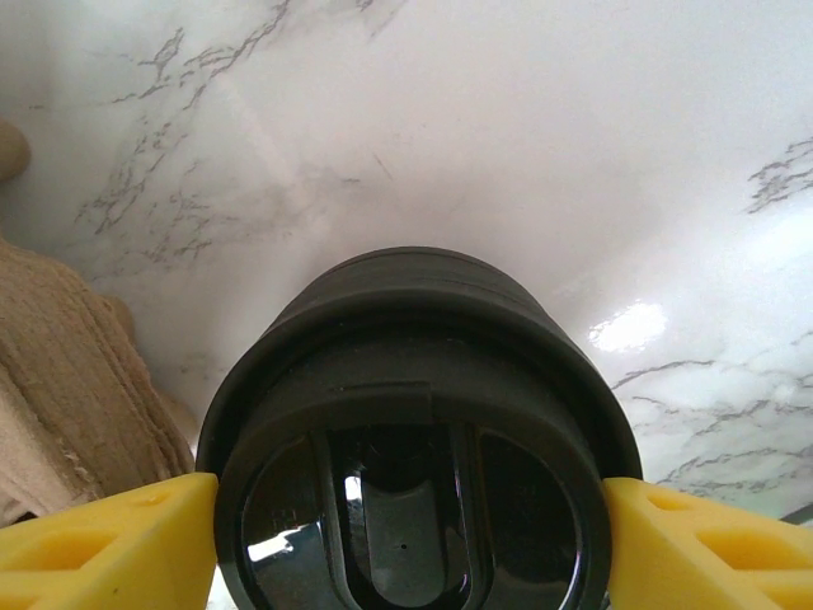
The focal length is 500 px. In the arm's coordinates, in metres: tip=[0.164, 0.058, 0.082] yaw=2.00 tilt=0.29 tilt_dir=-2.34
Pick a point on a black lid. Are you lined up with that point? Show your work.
Black lid: at (413, 445)
Spot straight below the gripper: (408, 499)
Error right in the picture ~ 0.001 m
Error up in the picture ~ 0.013 m
Picture right, in the arm's axes = (cos(yaw), sin(yaw)) = (cos(2.00), sin(2.00)) = (-0.416, 0.909)
Picture up, in the arm's axes = (-sin(yaw), cos(yaw)) = (-0.909, -0.416)
Move = error right * picture right + error up * picture up = 0.001 * (-0.416, 0.909) + 0.013 * (-0.909, -0.416) = (-0.012, -0.004) m
Target = tip + move = (0.164, 0.058) + (-0.012, -0.004) = (0.152, 0.054) m
Length of the move = sqrt((-0.012)**2 + (-0.004)**2) = 0.013 m
Lined up (within 0.02 m)? 0.013 < 0.02, so yes
